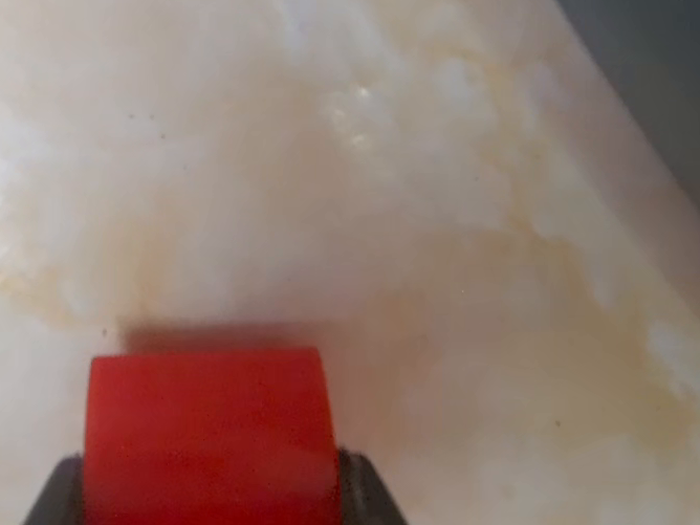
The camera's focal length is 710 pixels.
The scene depth at the spot at column 665, row 205 is 114mm.
Seen from the camera, the spot at column 545, row 340 lies at a depth of 121mm.
The camera sees the spot at column 74, row 20 at a depth of 79mm.
The camera is separated from the spot at column 500, row 73 by 97mm.
The segment joining the spot at column 545, row 340 and the spot at column 408, row 352 has a length of 21mm.
